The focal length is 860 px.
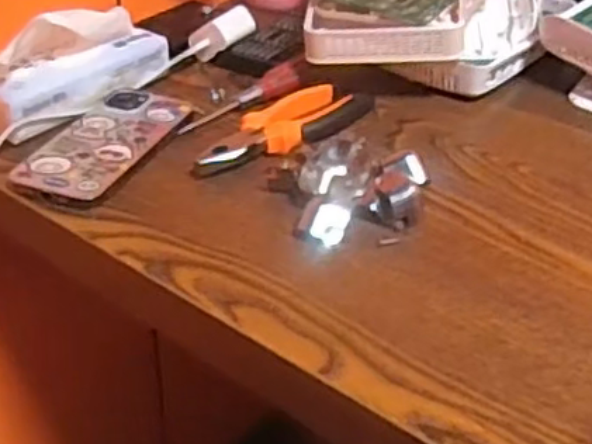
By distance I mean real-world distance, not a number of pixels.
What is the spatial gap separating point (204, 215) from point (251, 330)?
0.350 ft

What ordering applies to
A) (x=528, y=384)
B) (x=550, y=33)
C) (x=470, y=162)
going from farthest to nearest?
(x=550, y=33) > (x=470, y=162) > (x=528, y=384)

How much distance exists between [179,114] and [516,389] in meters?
0.315

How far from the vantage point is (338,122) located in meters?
0.614

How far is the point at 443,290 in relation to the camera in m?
0.480

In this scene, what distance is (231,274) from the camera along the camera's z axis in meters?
0.490

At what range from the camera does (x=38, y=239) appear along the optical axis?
0.542 metres

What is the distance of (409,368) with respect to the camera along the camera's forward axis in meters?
0.433

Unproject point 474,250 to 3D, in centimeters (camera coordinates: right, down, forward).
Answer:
(10.5, 1.6, 51.1)

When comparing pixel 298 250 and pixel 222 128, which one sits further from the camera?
pixel 222 128

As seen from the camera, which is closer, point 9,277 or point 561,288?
point 561,288

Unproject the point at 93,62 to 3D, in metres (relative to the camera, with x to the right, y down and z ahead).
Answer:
(-0.150, -0.118, 0.622)

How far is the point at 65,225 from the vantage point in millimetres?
523

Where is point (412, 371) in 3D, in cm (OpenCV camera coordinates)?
(5.7, 7.3, 43.2)

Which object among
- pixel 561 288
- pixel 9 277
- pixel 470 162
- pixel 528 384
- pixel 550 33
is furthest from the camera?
pixel 9 277

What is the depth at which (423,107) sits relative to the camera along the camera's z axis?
0.654m

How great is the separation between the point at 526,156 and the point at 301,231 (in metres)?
0.179

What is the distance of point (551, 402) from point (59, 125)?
0.381m

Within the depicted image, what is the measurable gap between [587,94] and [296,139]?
0.241 metres

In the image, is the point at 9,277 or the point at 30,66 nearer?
the point at 30,66

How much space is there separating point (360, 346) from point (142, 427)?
1.912ft

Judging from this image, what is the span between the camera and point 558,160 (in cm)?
58.9

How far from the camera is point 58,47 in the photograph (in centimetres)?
61.4
